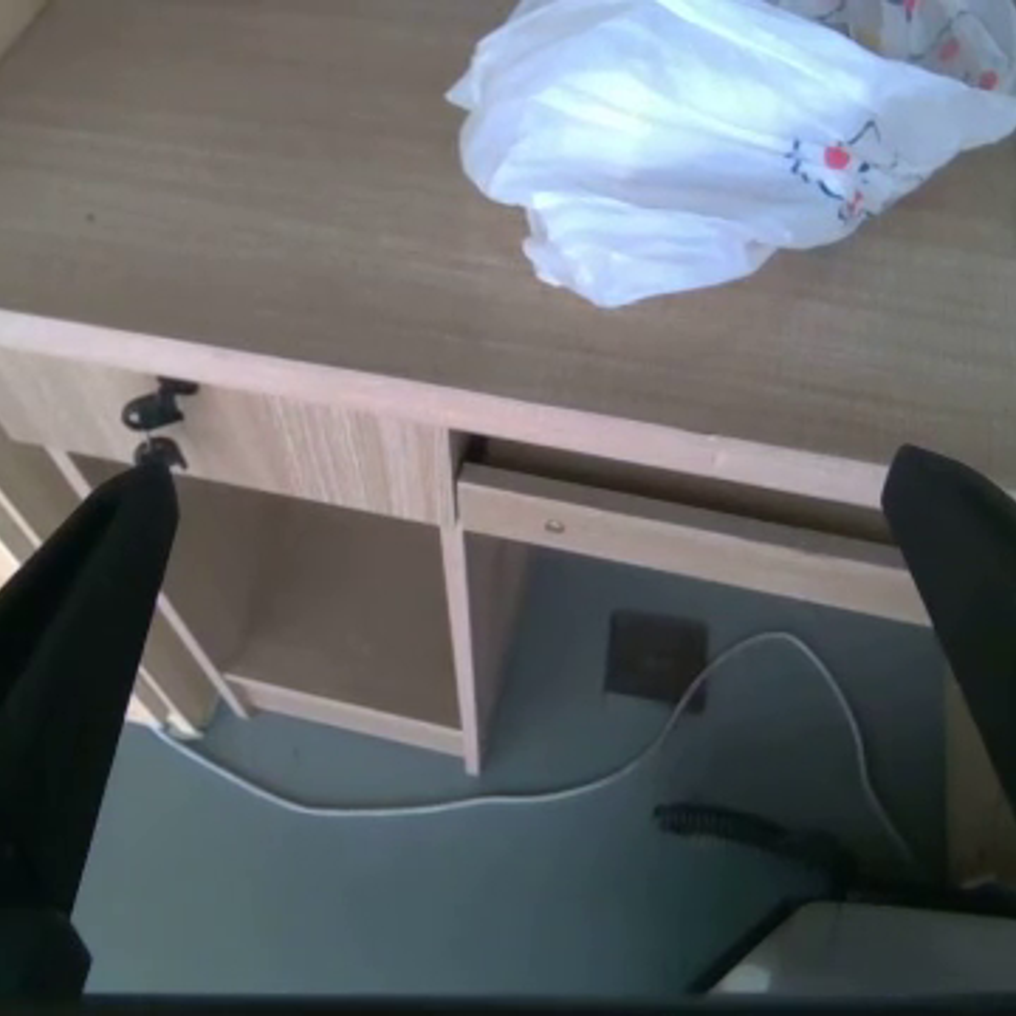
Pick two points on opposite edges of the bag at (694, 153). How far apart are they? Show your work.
Real size ≈ 21.6 cm
Opposite edges: (464, 153), (955, 153)
Apparent size = 955 − 464 = 491 px
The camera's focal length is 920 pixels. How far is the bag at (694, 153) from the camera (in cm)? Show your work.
Depth = focal length × real size ÷ apparent size = 920 × 21.6 ÷ 491 = 40.5 cm
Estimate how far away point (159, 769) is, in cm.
106.6
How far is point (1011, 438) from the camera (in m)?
0.391
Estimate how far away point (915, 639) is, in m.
1.104
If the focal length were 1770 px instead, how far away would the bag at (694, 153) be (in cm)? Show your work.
Depth = focal length × real size ÷ apparent size = 1770 × 21.6 ÷ 491 = 77.9 cm
